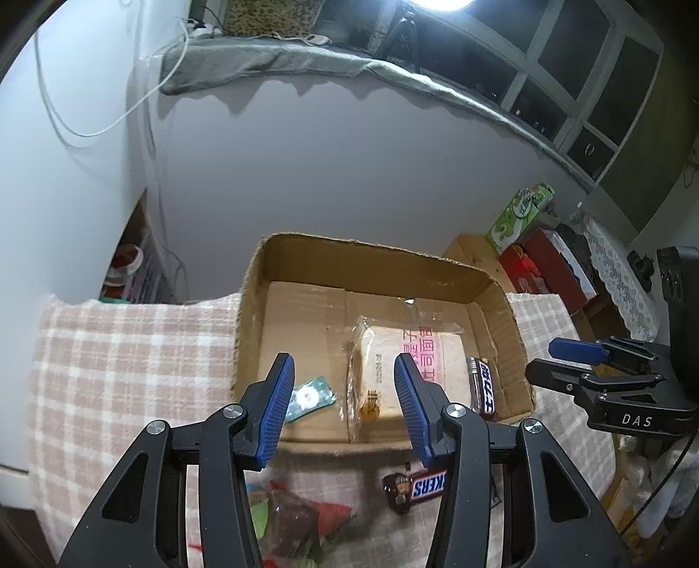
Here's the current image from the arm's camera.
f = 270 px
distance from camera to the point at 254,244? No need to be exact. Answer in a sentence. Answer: Along the camera's viewing axis, the point at 254,244 is 738mm out.
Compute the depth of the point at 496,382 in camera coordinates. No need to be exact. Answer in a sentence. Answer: In camera coordinates, the point at 496,382 has a depth of 247mm.
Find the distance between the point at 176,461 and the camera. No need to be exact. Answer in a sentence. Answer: The image puts the point at 176,461 at a depth of 60mm.
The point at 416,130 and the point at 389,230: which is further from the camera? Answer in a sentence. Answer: Looking at the point at 416,130 and the point at 389,230, the one further back is the point at 389,230.
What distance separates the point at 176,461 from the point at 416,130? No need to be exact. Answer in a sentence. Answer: Taking depth into account, the point at 176,461 and the point at 416,130 are 679mm apart.
